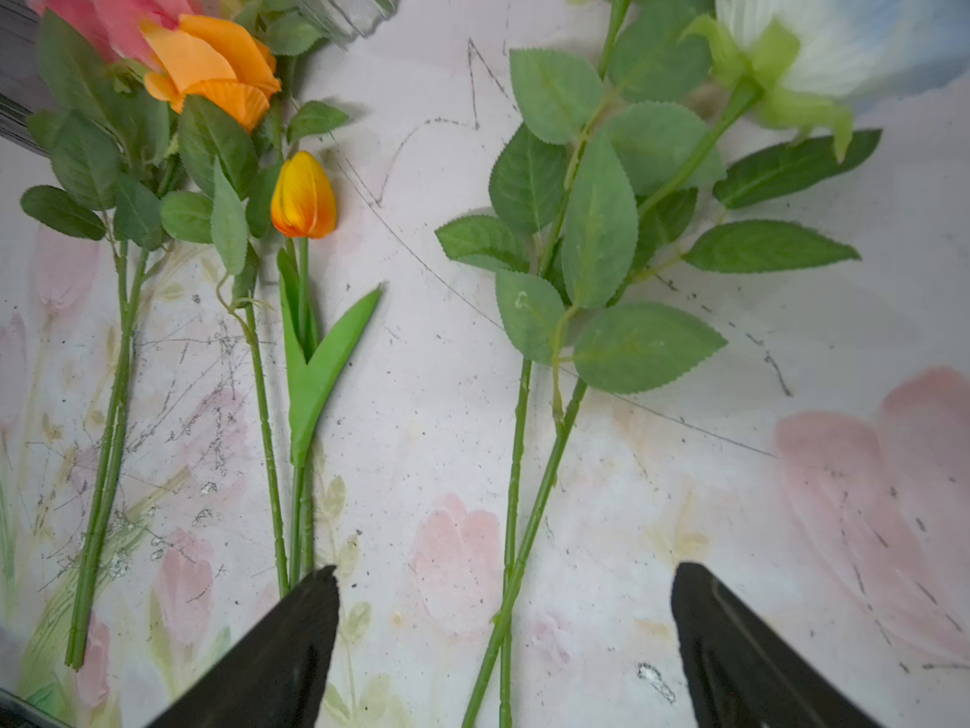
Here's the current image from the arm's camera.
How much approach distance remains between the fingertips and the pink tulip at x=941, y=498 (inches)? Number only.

2.0

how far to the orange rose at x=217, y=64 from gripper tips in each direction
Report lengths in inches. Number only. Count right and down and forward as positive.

(-6.4, -4.8, 8.3)

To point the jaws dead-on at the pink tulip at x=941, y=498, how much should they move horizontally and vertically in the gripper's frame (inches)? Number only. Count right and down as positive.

(6.3, 0.9)

